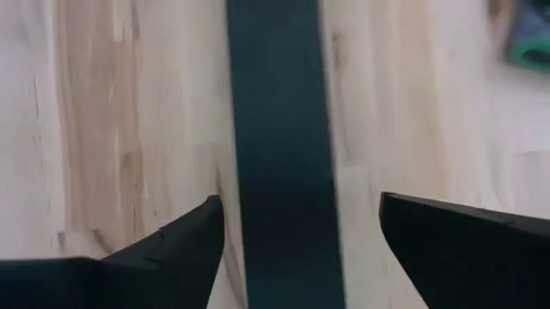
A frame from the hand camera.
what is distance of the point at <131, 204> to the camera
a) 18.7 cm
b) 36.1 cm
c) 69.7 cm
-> a
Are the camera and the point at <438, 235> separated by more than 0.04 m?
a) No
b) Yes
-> b
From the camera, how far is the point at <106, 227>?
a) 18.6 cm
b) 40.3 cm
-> a
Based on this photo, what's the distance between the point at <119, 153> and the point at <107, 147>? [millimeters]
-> 9 mm
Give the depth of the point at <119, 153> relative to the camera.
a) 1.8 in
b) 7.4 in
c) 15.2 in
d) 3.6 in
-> b
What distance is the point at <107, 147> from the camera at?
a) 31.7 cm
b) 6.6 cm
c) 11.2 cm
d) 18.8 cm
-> d
